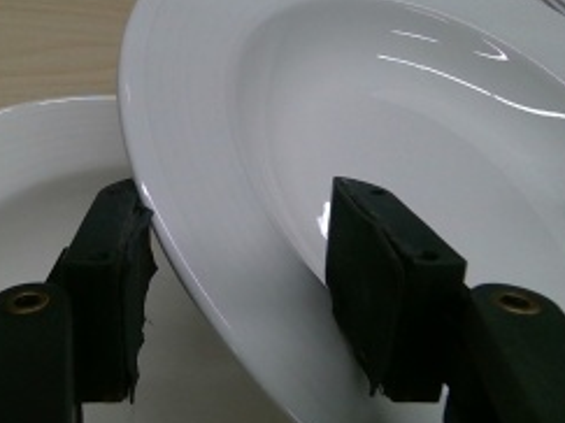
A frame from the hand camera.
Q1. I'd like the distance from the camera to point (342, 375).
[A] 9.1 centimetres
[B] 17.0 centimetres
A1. A

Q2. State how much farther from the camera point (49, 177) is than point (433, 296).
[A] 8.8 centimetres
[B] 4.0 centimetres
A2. A

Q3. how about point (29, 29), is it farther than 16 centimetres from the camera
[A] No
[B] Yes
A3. B

